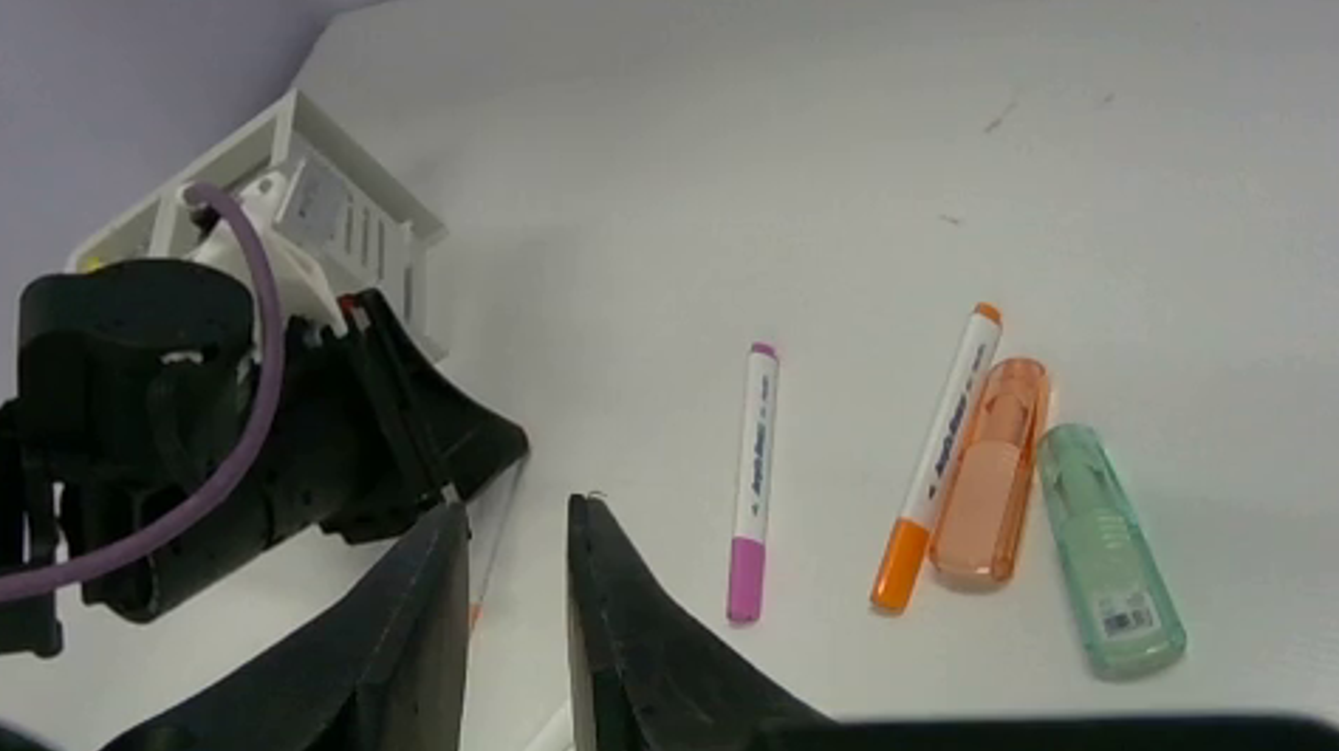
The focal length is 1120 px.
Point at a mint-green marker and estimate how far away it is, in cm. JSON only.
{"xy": [1131, 631], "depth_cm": 31.8}
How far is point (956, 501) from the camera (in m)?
0.37
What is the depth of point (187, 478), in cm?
35.3
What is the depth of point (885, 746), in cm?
3.3
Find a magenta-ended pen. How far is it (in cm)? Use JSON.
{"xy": [761, 368], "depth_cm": 47.0}
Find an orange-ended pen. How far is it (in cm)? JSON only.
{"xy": [925, 498], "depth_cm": 38.7}
